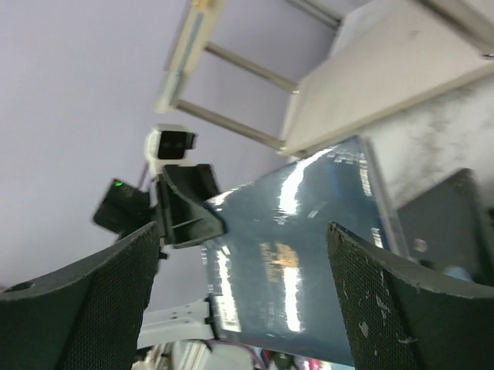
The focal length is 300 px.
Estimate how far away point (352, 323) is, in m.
0.113
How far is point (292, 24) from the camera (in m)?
0.846
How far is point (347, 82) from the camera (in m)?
0.556
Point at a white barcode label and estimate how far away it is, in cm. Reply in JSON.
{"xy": [227, 310], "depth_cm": 30.1}
